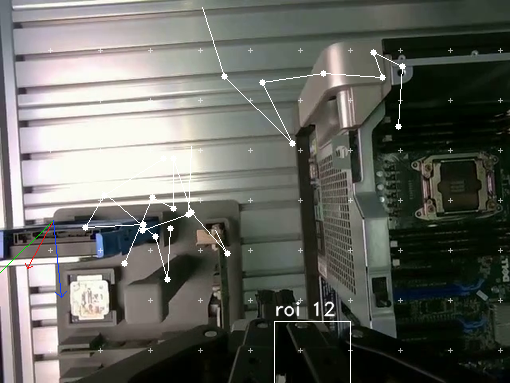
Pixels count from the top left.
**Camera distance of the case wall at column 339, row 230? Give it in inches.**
10.3

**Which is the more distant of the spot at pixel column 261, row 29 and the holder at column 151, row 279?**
spot at pixel column 261, row 29

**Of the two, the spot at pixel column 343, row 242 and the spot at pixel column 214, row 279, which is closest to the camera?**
spot at pixel column 343, row 242

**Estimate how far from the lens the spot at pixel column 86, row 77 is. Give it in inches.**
14.7

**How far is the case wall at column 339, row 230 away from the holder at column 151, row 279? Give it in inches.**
6.1

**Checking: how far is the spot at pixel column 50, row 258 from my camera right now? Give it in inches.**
8.6

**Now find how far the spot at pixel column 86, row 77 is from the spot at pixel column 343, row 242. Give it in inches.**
13.7

